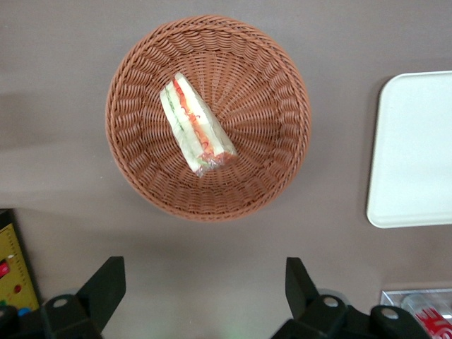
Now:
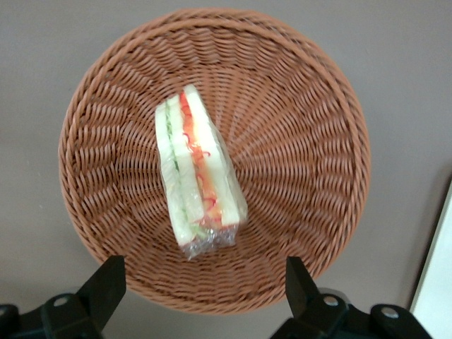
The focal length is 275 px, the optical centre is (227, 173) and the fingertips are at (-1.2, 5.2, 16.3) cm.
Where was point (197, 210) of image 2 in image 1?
[198, 149]
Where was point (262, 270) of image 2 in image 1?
[256, 186]
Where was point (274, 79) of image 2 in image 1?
[234, 53]
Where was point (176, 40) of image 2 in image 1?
[161, 45]
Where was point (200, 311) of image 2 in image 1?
[220, 219]
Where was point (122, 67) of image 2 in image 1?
[132, 72]
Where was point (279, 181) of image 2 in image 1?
[254, 123]
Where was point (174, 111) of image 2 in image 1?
[172, 93]
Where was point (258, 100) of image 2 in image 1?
[227, 71]
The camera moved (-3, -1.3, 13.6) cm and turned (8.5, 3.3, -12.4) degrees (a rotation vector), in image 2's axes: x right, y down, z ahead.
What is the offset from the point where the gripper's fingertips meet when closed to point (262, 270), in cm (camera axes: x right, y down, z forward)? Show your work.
Same point in image 1: (256, 186)
Lens distortion: small
Corrected for the turn = (256, 186) rotated by (-8.5, -3.3, 12.4) degrees = (233, 231)
Shift in y = 231 - 270 = -39 px
Pixels from centre = 231 - 173 = 58 px
Depth = (focal length * move down - pixels from centre * move ahead) / shift = (275 * (-1.3) - 58 * 13.6) / (-39) = (-357.5 - 788.8) / (-39) = -1146.3 / (-39) = 29.4 cm
Right of the camera = (x - centre x) * depth / focal length = (262 - 227) * 29.4 / 275 = 3.7 cm
Down from the camera = (y - centre y) * depth / focal length = (270 - 173) * 29.4 / 275 = 10.4 cm
From the fingertips = (right, down, depth) - fingertips = (3.7, 10.4, 29.4) - (-1.2, 5.2, 16.3) = (4.9, 5.2, 13.1) cm
Is that point where the fingertips would close? no
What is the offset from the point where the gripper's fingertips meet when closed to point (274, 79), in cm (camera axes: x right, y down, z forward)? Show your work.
Same point in image 1: (234, 53)
Lens distortion: small
Corrected for the turn = (234, 53) rotated by (-8.5, -3.3, 12.4) degrees = (238, 101)
Shift in x = 238 - 274 = -36 px
Pixels from centre = 238 - 227 = 11 px
Depth = (focal length * move right - pixels from centre * move ahead) / shift = (275 * (-3) - 11 * 13.6) / (-36) = (-825 - 149.6) / (-36) = -974.6 / (-36) = 27.1 cm
Right of the camera = (x - centre x) * depth / focal length = (274 - 227) * 27.1 / 275 = 4.6 cm
Down from the camera = (y - centre y) * depth / focal length = (79 - 173) * 27.1 / 275 = -9.3 cm
From the fingertips = (right, down, depth) - fingertips = (4.6, -9.3, 27.1) - (-1.2, 5.2, 16.3) = (5.8, -14.5, 10.8) cm
Is that point where the fingertips would close? no
